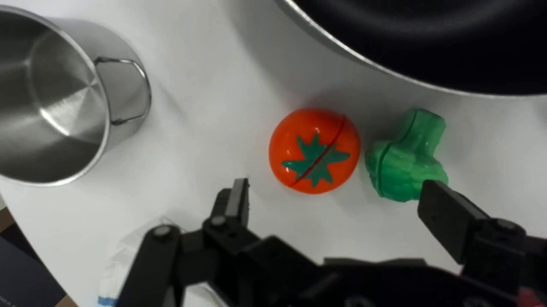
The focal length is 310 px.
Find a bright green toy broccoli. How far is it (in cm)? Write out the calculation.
Pixel: (406, 163)
Endpoints: (365, 158), (433, 154)
Span in the image = √((433 − 365)² + (158 − 154)²) = 68 px
Physical span ≈ 4.1 cm
Depth = focal length × physical span / span in the image = 310 × 4.1 / 68 = 18.7 cm
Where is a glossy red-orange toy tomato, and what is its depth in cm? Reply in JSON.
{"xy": [314, 152], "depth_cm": 18.9}
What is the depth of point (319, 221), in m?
0.258
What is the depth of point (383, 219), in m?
0.254
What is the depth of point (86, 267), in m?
0.288
